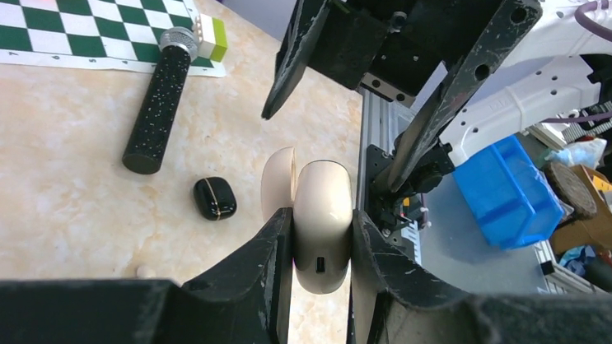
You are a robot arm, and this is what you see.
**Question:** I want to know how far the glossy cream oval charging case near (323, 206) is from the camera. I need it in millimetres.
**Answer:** 124

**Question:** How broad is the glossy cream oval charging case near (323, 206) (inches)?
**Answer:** 0.8

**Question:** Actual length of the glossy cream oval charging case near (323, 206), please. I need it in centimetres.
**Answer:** 5.0

